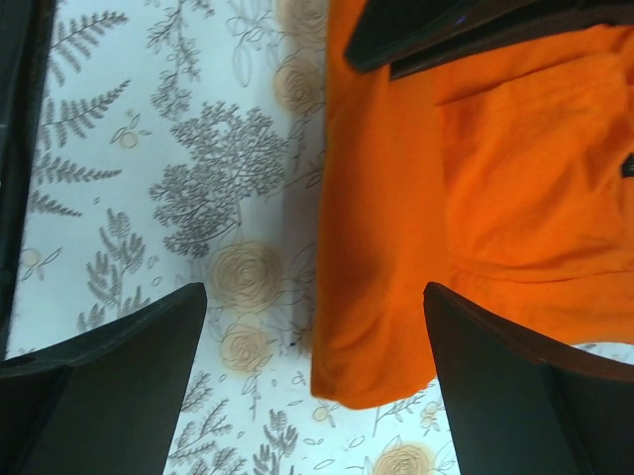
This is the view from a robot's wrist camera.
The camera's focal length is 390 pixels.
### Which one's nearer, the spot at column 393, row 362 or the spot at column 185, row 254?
The spot at column 393, row 362

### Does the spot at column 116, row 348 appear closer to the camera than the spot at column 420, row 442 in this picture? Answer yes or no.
Yes

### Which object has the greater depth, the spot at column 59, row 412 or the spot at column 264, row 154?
The spot at column 264, row 154

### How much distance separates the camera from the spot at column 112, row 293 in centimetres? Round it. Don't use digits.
Twenty centimetres

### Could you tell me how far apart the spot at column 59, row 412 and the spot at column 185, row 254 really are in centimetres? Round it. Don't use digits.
Fourteen centimetres

